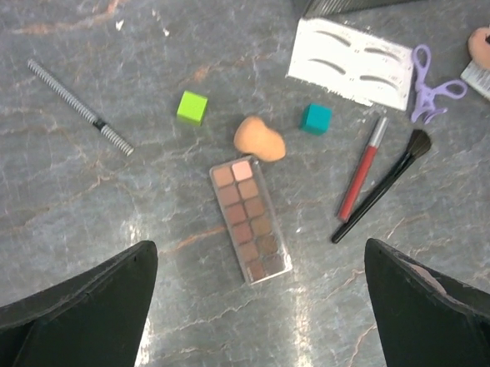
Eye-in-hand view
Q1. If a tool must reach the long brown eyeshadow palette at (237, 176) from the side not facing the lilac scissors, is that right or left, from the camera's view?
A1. left

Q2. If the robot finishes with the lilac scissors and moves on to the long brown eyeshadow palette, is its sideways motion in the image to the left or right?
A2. left

